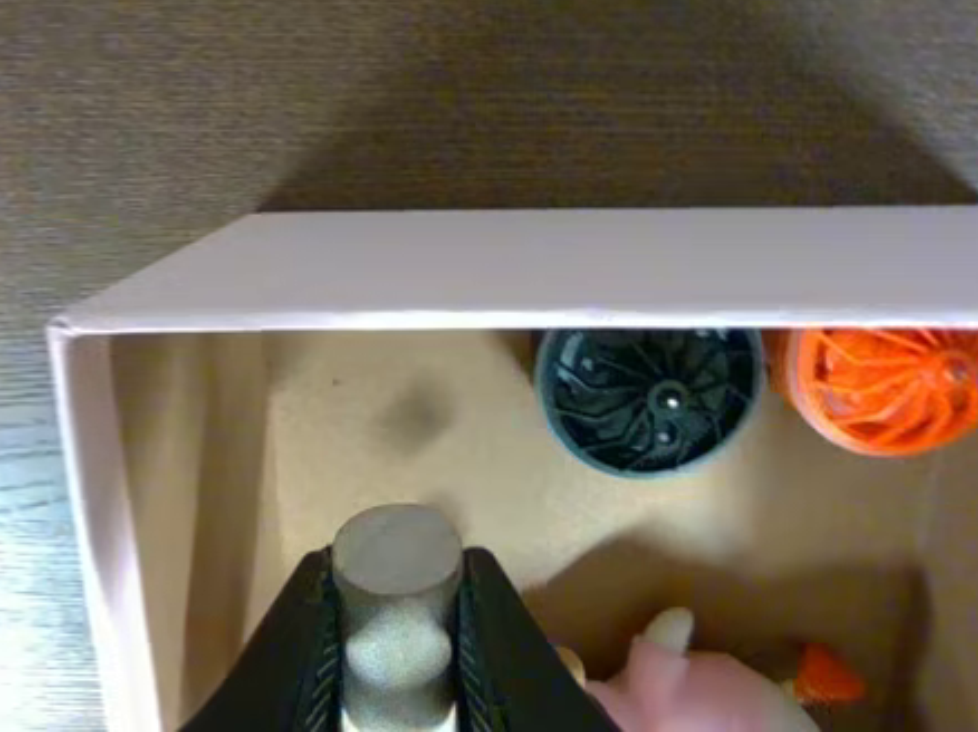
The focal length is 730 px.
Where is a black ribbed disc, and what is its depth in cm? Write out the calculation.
Pixel: (644, 393)
Endpoints: (543, 403), (753, 403)
Span in pixels = 753 − 543 = 210 px
True span ≈ 4.8 cm
Depth = focal length × true span / span in pixels = 730 × 4.8 / 210 = 16.7 cm
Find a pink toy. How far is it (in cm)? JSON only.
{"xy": [695, 677], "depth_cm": 19.3}
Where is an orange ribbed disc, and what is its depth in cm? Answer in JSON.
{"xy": [898, 382], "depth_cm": 16.1}
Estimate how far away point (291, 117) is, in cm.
17.9
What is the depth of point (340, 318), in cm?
8.8
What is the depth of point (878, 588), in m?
0.207
